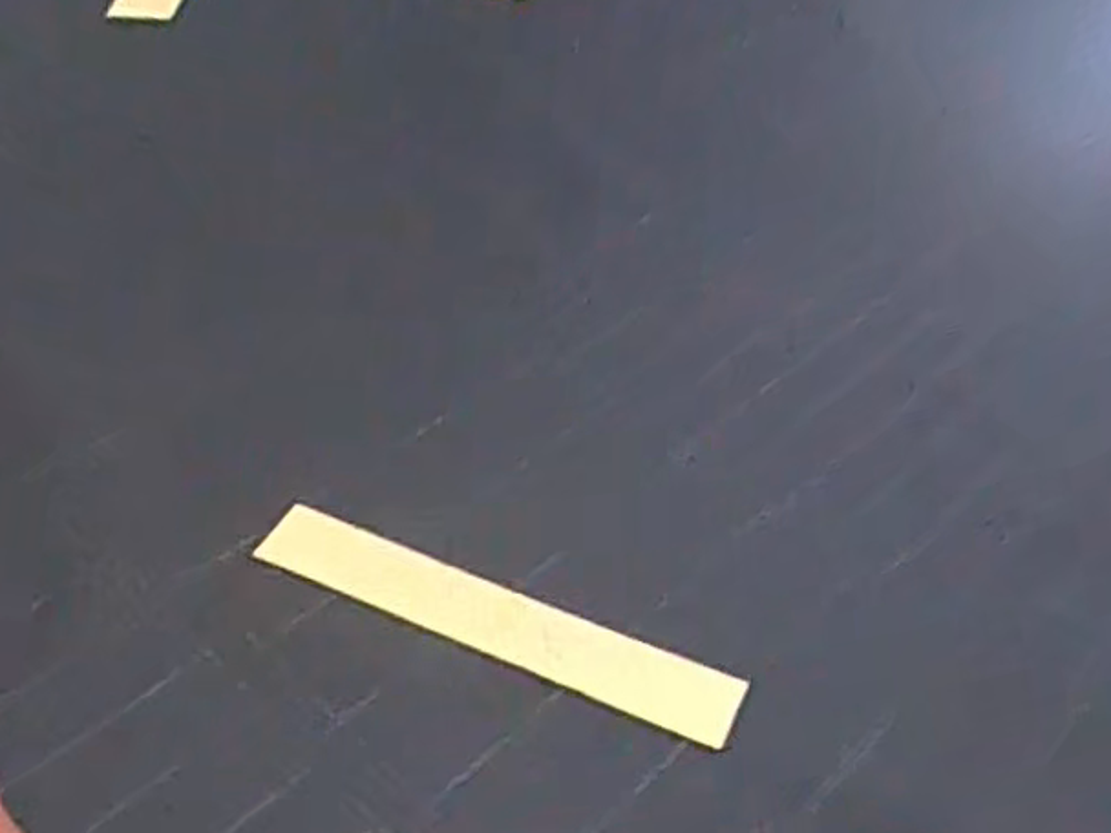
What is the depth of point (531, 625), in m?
0.502
